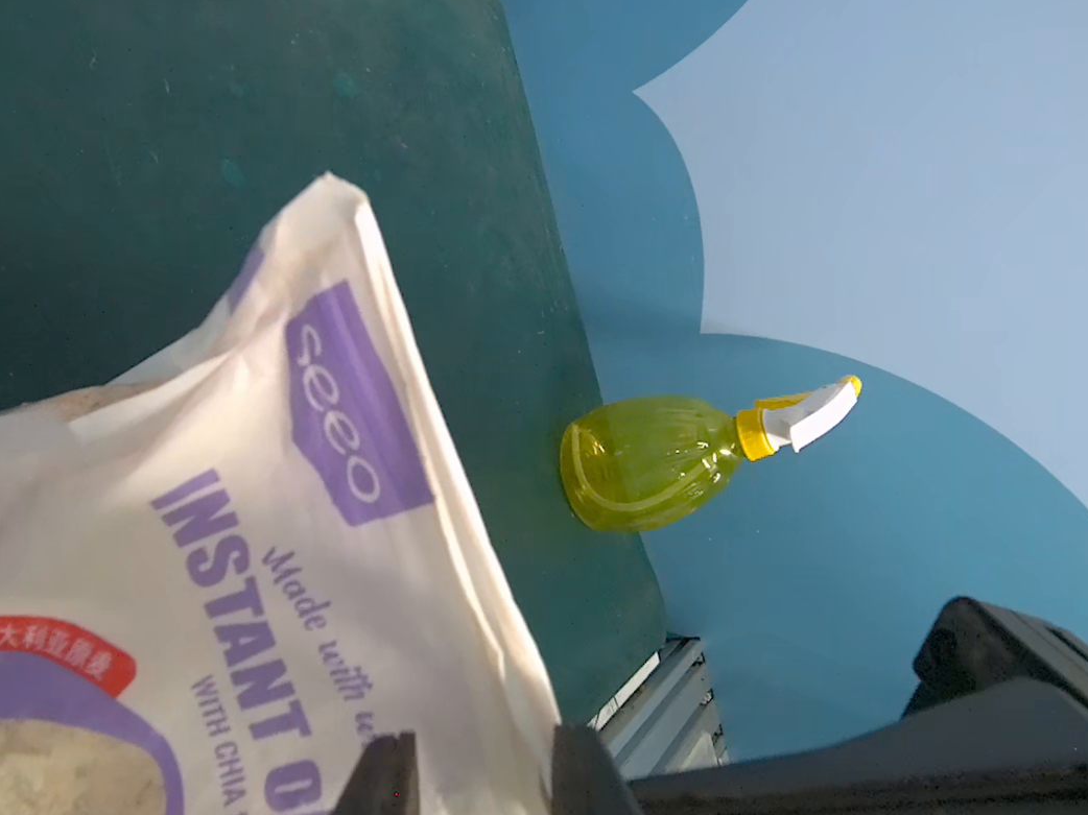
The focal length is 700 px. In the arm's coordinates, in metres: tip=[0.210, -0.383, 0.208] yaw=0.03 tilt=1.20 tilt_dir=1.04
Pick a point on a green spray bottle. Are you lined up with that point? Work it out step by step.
Green spray bottle: pixel (657, 452)
Spot straight below the gripper: (193, 725)
Offset right in the image: about 0.368 m
Offset up in the image: about 0.148 m
Image right, in the arm's axes = (cos(yaw), sin(yaw)) = (cos(0.03), sin(0.03)) = (1.000, 0.030)
Image up, in the arm's axes = (-sin(yaw), cos(yaw)) = (-0.030, 1.000)
Move = offset right * image right + offset up * image up = 0.368 * (1.000, 0.030) + 0.148 * (-0.030, 1.000) = (0.364, 0.159) m
New position = tip + move = (0.210, -0.383) + (0.364, 0.159) = (0.574, -0.224) m
Distance to move = sqrt(0.364^2 + 0.159^2) = 0.397 m
Lined up (within 0.02 m)? 0.397 >= 0.02, so no
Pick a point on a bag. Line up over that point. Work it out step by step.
Bag: pixel (93, 634)
Spot straight below the gripper: (193, 725)
Offset right in the image: about -0.016 m
Offset up in the image: about 0.014 m
Image right, in the arm's axes = (cos(yaw), sin(yaw)) = (cos(0.03), sin(0.03)) = (1.000, 0.030)
Image up, in the arm's axes = (-sin(yaw), cos(yaw)) = (-0.030, 1.000)
Move = offset right * image right + offset up * image up = -0.016 * (1.000, 0.030) + 0.014 * (-0.030, 1.000) = (-0.016, 0.014) m
New position = tip + move = (0.210, -0.383) + (-0.016, 0.014) = (0.194, -0.369) m
Distance to move = sqrt((-0.016)^2 + 0.014^2) = 0.021 m
Already lined up (within 0.02 m)? 0.021 >= 0.02, so no
